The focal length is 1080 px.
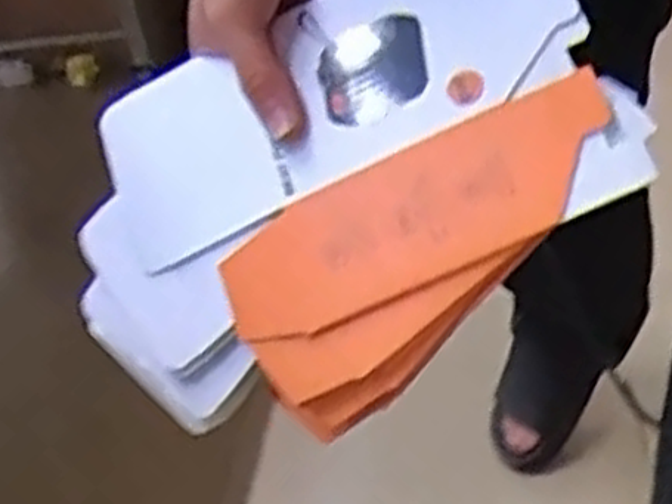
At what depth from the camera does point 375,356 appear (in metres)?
0.45

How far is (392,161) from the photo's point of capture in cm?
46.8

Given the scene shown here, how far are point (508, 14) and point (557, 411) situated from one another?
790 mm

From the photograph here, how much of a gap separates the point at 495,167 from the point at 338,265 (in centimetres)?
7.9

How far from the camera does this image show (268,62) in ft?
1.59

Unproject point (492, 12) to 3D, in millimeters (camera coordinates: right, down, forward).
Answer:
(69, -106, 477)

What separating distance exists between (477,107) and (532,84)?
0.03m

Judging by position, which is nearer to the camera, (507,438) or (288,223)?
(288,223)

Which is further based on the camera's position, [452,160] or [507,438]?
[507,438]

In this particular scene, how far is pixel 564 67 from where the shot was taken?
1.499 feet

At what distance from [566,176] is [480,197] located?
0.04 meters

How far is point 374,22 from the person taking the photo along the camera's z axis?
1.620ft

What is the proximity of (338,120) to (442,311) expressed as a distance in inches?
3.86

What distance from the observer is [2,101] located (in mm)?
2663

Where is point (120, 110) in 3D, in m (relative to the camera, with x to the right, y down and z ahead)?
(-0.103, -0.068, 0.531)

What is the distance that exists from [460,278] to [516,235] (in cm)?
3.0

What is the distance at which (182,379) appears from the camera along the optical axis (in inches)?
19.57

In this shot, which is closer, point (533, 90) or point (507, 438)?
point (533, 90)

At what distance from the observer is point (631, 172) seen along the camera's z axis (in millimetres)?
437

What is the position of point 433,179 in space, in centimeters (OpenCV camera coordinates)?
(4.2, -3.1, 46.0)

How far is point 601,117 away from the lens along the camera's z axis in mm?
444
